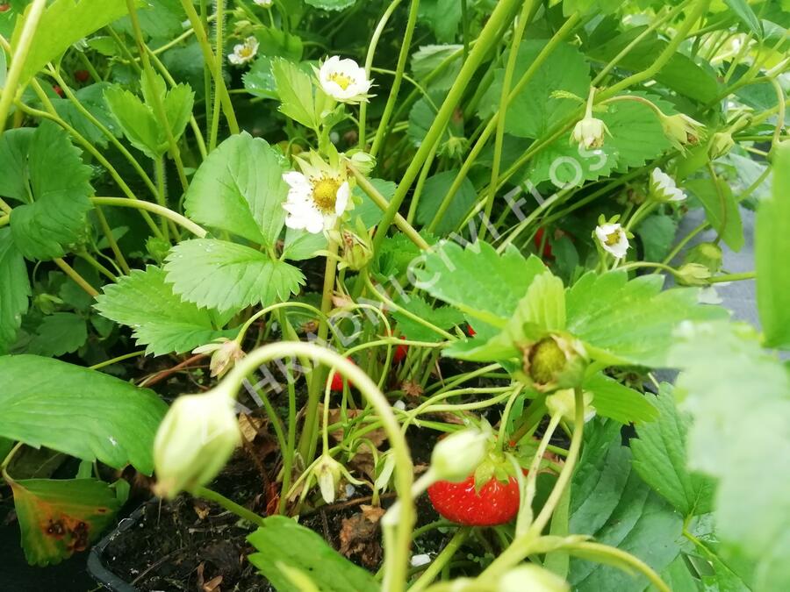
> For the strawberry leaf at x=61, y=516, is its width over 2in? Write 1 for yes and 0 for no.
0
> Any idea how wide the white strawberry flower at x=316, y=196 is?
I'd estimate 0.9in.
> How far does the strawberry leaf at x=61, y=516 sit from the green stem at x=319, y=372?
It's about 4.2in.
